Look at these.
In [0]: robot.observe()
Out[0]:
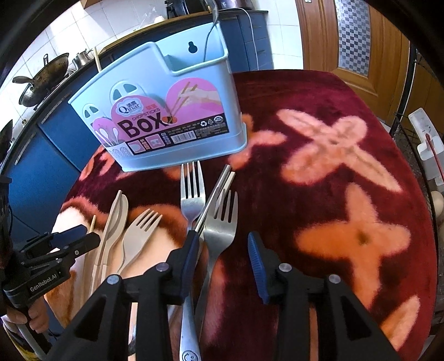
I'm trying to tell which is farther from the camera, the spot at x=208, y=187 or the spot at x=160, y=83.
the spot at x=208, y=187

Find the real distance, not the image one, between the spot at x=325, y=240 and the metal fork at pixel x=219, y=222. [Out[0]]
3.2 in

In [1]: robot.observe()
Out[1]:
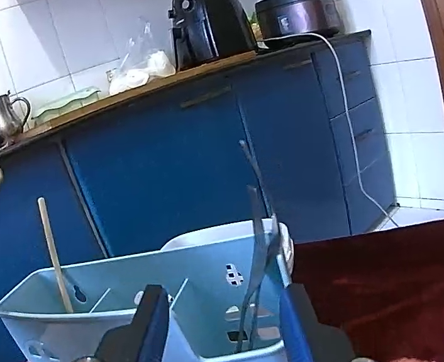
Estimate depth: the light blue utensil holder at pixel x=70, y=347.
7.7 in

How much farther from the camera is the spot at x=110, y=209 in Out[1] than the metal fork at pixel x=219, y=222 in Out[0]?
25.6 in

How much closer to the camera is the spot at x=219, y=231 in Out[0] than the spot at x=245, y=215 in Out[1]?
35.4 in

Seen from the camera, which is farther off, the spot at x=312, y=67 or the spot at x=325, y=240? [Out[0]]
the spot at x=312, y=67

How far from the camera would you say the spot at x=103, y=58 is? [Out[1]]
49.8 in

